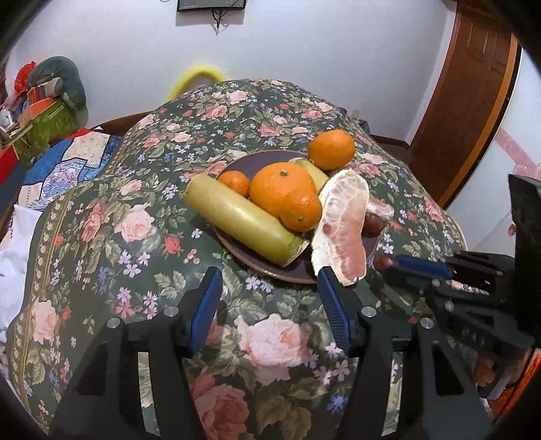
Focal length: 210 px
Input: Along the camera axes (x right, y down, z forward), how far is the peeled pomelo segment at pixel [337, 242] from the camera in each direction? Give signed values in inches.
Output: (2.2, 0.8, 6.6)
